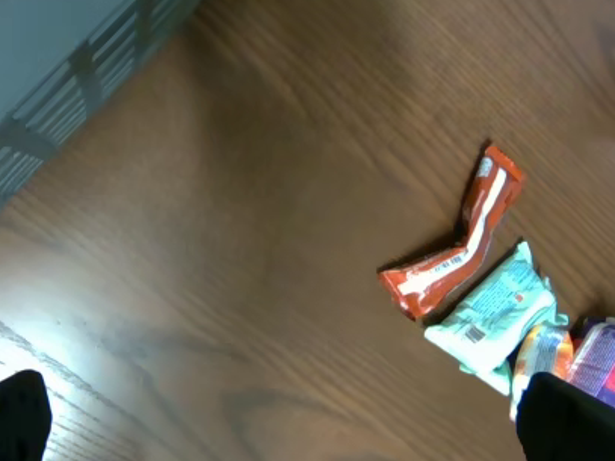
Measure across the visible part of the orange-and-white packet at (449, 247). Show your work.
True span ~ 16.0 cm
Edge pixels: (399, 306), (517, 168)
Apparent span = sqrt((517 - 399)**2 + (306 - 168)**2) = 182 px
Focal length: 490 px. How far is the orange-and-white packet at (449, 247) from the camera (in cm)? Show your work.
Depth = focal length * true span / apparent span = 490 * 16.0 / 182 = 43.1 cm
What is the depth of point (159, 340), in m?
0.359
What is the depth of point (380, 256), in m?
0.406
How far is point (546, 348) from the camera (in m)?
0.401
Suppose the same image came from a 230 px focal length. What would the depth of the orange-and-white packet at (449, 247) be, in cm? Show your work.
Depth = focal length * true span / apparent span = 230 * 16.0 / 182 = 20.2 cm
